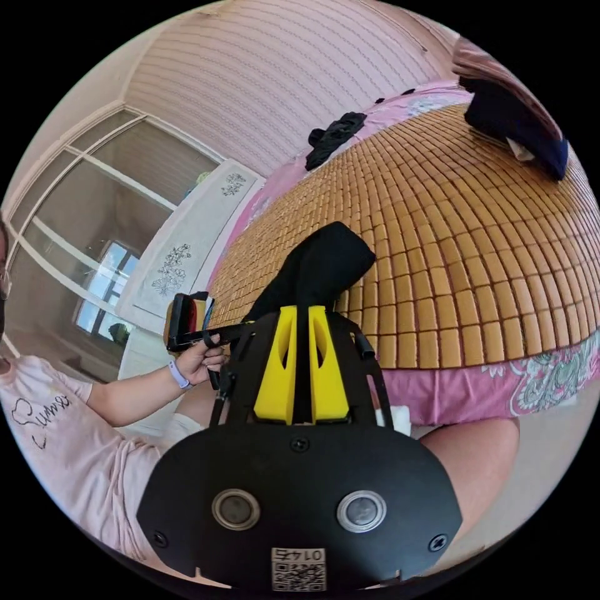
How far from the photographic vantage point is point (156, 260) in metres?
1.06

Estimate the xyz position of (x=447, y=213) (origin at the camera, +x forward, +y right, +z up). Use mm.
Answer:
(206, 244, 155)

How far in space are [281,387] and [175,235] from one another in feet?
5.43

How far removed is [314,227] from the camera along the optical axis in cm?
50.0

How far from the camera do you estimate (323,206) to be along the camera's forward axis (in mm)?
521

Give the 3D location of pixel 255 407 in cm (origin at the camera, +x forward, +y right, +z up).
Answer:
(5.9, -1.8, -3.8)

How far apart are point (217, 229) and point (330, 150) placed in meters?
1.18

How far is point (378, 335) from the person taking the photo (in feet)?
0.76

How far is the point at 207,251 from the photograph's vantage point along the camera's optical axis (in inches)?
53.11

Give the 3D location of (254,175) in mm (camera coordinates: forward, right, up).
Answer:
(1825, -610, 1673)

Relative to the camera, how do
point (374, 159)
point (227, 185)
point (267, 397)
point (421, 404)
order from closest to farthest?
point (267, 397)
point (421, 404)
point (374, 159)
point (227, 185)

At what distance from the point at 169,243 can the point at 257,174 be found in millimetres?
1502

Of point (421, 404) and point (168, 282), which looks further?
point (168, 282)

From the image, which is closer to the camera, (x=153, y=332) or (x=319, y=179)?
(x=319, y=179)

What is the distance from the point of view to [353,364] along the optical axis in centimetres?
7.5

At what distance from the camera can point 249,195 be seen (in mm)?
1734

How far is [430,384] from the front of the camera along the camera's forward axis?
0.16 meters

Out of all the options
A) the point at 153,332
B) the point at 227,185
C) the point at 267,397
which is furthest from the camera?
the point at 227,185

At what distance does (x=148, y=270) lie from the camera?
1018 mm

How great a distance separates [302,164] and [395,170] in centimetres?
103.2

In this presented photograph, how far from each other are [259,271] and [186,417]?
1.782 ft

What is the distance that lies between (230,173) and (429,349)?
7.818ft

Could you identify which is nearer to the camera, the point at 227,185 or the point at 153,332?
the point at 153,332
